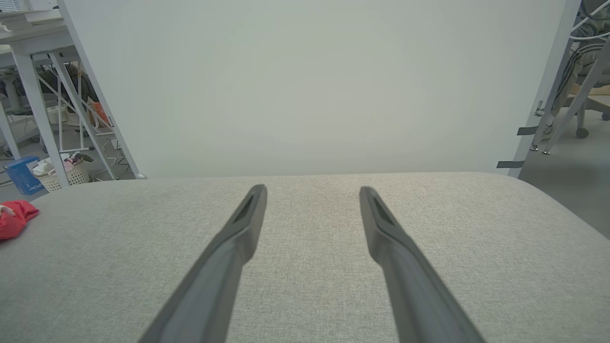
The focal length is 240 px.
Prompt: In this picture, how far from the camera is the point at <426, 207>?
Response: 13.8 inches

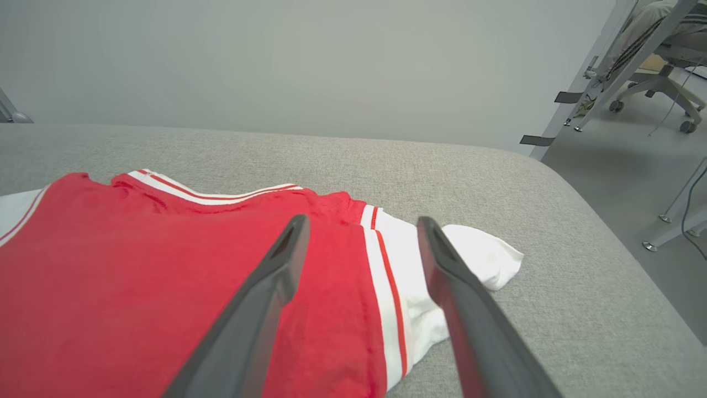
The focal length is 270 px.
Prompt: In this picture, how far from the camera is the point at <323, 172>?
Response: 11.5 inches

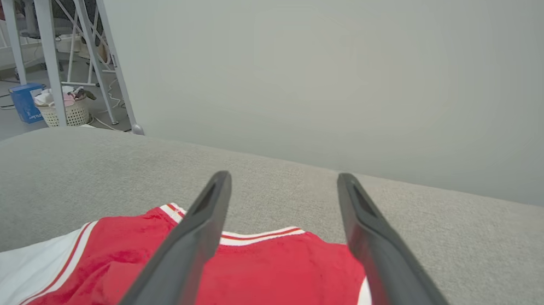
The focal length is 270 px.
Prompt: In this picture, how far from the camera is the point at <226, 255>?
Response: 9.7 inches

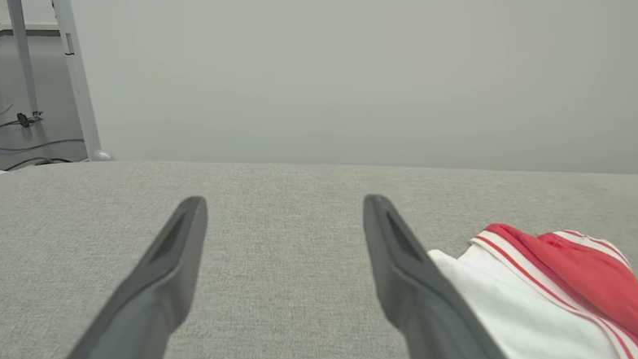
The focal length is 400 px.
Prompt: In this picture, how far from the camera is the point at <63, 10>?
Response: 22.2 inches

